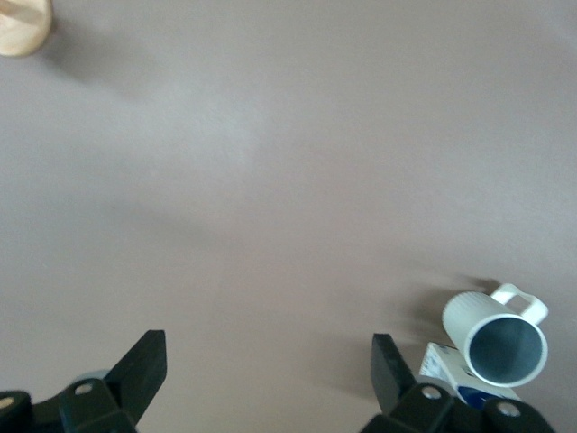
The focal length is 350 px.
Of the cup located at (496, 339) and the surface at (540, 355), the one sitting further away is the cup located at (496, 339).
From where the picture was taken, the surface at (126, 60) is about 504 mm away.
The distance between the camera and the surface at (393, 124) comes out to 462 mm.
The distance between the lens and the surface at (233, 387) is 529 mm.
The distance between the lens and the surface at (299, 110) is 477 mm.
